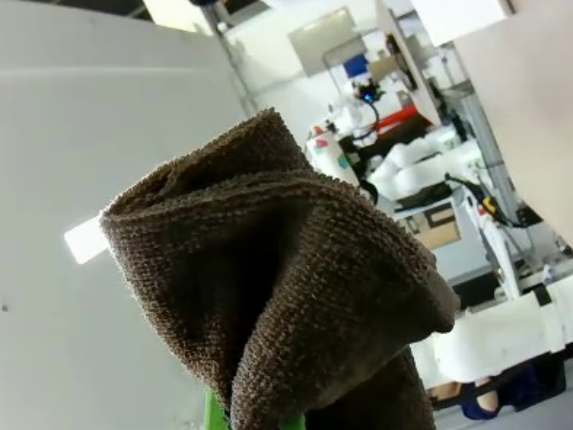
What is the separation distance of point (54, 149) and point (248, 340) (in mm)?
2756

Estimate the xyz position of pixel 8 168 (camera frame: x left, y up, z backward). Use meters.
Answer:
(1.266, 0.232, -2.198)

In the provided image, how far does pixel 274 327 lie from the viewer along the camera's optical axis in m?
0.112

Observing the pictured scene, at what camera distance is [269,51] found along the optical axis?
20.223ft

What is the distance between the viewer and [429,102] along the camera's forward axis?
238.1 centimetres

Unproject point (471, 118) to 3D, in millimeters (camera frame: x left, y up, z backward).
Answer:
(-821, 430, -2237)

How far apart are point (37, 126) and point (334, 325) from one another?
2.757 m

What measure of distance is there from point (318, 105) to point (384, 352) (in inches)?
248.82

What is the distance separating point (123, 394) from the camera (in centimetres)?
232.1

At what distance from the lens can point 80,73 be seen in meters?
3.089

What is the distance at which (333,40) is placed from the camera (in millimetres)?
6064

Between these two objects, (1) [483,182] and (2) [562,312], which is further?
(1) [483,182]

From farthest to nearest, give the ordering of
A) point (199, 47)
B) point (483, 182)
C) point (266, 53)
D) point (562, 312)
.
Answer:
point (266, 53)
point (199, 47)
point (483, 182)
point (562, 312)

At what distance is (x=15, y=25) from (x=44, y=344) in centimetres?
182.0

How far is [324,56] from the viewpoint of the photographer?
6086 mm

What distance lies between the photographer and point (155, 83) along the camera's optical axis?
4.015 m

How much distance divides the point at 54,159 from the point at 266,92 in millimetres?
4031

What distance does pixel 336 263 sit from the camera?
0.111m

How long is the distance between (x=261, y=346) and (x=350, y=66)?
20.588ft

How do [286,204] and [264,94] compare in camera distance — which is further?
[264,94]

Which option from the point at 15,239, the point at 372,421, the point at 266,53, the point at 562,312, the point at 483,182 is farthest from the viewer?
the point at 266,53

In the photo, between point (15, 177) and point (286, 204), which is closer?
point (286, 204)

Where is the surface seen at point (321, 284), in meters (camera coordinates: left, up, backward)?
(-0.007, -0.015, -0.111)
